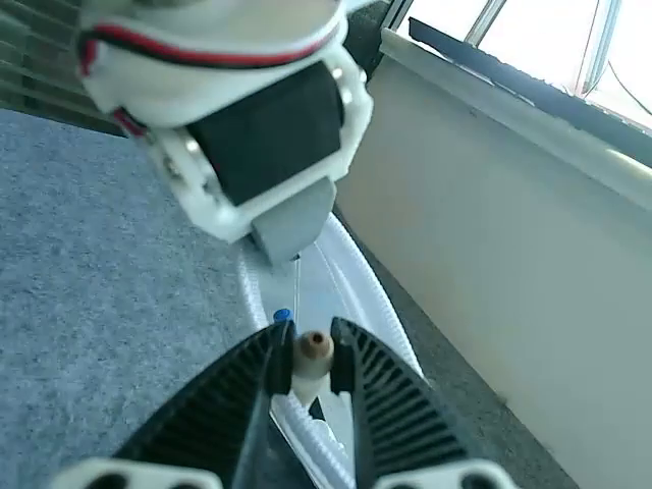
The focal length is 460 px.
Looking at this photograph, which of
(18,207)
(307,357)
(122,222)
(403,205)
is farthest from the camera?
(403,205)

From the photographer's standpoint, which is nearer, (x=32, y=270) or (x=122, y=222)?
(x=32, y=270)

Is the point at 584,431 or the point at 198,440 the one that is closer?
the point at 198,440

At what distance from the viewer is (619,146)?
47.5cm

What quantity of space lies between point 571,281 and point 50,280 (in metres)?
0.506

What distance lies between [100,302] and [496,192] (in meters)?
0.475

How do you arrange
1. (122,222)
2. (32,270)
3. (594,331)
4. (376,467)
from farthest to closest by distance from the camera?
(594,331) > (122,222) > (32,270) > (376,467)

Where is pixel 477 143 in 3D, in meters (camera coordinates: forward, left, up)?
(0.626, -0.190, 0.138)

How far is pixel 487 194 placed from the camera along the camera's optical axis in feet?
1.998

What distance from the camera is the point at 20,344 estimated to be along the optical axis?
27.1cm

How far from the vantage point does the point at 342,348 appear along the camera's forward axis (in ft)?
0.388

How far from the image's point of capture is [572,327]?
20.40 inches

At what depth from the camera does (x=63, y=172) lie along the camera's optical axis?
1.434 feet

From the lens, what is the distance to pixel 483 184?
61.4cm

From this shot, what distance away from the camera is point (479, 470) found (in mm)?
75

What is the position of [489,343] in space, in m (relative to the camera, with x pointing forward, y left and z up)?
(0.597, -0.197, -0.128)

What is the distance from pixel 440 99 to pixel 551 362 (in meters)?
0.391

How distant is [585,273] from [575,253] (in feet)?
0.083

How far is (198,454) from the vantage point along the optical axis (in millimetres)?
81

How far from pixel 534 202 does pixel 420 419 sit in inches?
20.71

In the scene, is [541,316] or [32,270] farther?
[541,316]

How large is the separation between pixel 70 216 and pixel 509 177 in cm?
49.0

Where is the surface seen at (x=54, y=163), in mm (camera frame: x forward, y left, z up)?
(441, 271, 78)
